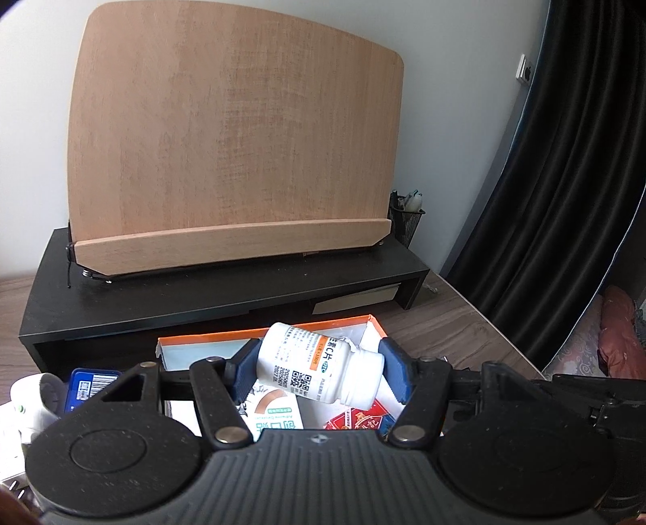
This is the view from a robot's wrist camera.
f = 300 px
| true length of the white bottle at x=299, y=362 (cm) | 5.5 |
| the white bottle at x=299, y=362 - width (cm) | 2.9 |
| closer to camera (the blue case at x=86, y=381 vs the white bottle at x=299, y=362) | white bottle |
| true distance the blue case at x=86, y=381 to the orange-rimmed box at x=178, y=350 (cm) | 10.0 |
